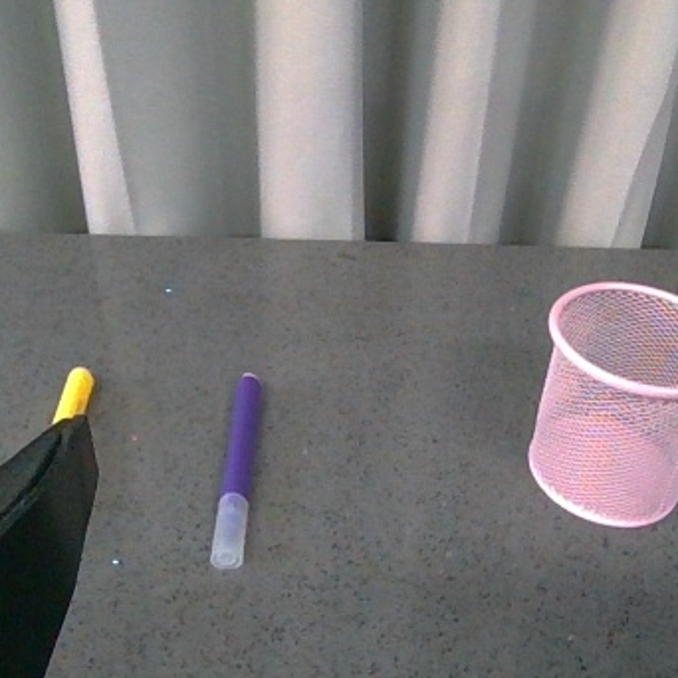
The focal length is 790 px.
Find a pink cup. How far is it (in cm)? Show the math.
Location: (641, 359)
Opposite edges: (567, 508), (666, 292)
Span in pixels = √((666 − 567)² + (508 − 292)²) = 238 px
True span ≈ 12.5 cm
Depth = focal length × true span ÷ span in pixels = 790 × 12.5 ÷ 238 = 41.5 cm
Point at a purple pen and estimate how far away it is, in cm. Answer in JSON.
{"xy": [236, 478], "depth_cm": 42.0}
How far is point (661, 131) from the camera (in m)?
0.612
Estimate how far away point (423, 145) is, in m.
0.639
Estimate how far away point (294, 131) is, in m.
0.617
